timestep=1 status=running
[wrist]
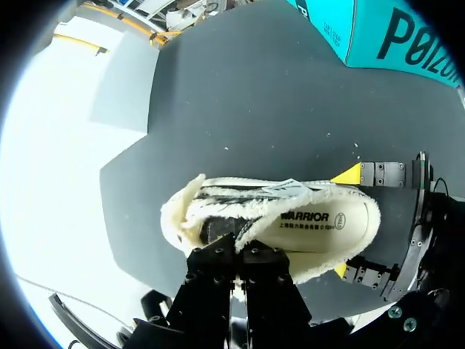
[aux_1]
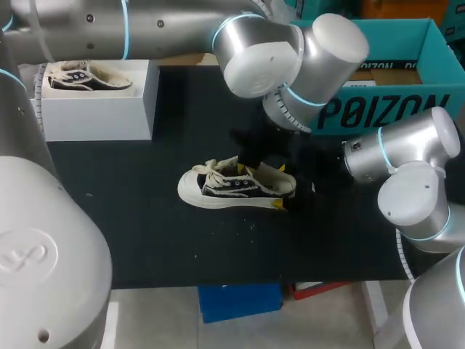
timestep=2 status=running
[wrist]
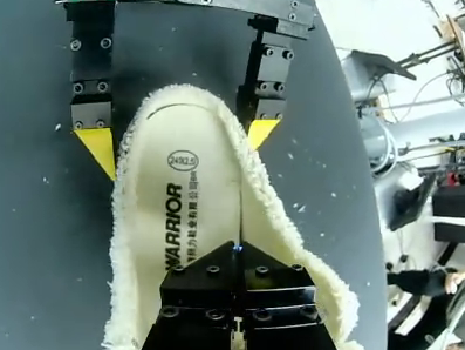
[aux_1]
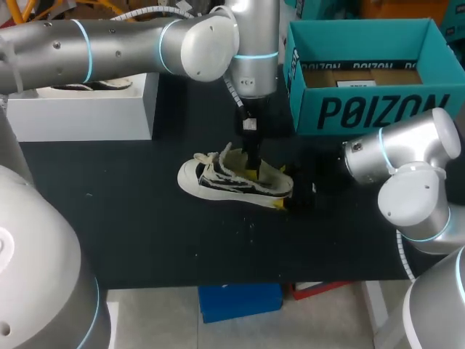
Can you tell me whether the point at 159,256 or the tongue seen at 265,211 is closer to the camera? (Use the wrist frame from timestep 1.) The closer one is the tongue seen at 265,211.
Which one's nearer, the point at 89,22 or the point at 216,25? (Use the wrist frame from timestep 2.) Looks like the point at 89,22.
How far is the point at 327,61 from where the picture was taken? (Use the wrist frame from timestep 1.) 0.149 m from the camera.
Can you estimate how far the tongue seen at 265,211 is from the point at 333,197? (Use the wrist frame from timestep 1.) roughly 0.067 m
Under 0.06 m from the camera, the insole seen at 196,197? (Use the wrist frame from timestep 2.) no
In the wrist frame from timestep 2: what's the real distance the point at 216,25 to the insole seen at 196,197 0.145 m
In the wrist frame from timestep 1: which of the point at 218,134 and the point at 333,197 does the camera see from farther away Probably the point at 218,134.
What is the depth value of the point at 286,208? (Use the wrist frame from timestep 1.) 0.091 m.
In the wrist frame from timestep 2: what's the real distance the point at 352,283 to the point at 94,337 Approximately 0.247 m.
